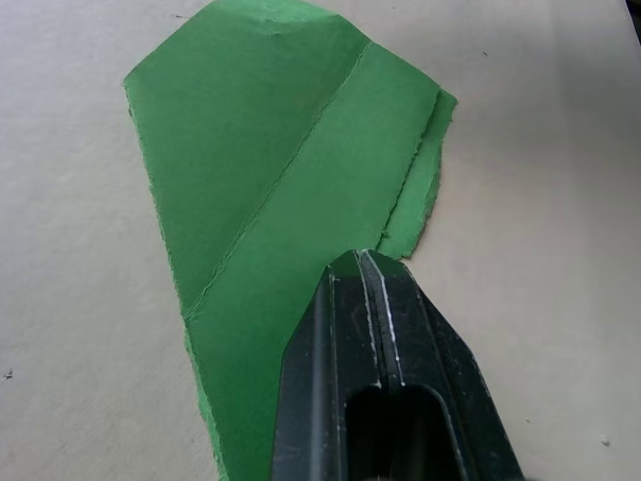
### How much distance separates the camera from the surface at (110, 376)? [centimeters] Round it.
About 8 cm

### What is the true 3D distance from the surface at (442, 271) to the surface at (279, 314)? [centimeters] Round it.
About 5 cm

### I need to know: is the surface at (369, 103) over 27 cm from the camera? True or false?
False

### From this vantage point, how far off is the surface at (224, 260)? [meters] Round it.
About 0.10 m

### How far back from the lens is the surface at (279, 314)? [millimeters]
About 90 mm

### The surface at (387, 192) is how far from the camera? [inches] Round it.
About 5 in

